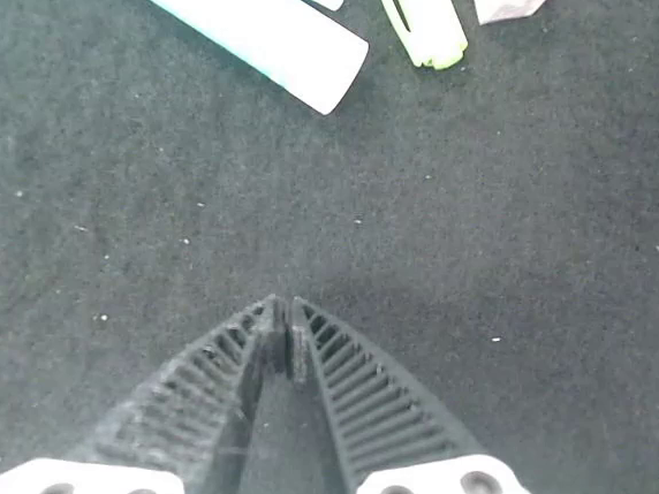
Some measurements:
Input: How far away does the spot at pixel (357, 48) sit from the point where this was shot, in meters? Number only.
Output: 0.126
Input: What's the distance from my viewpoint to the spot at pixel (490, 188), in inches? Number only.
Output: 5.7
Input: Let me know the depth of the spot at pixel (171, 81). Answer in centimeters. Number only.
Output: 14.2
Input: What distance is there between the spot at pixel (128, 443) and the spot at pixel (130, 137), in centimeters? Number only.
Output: 8.6
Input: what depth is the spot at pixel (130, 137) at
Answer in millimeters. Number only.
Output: 141
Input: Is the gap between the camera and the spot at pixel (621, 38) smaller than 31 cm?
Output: yep
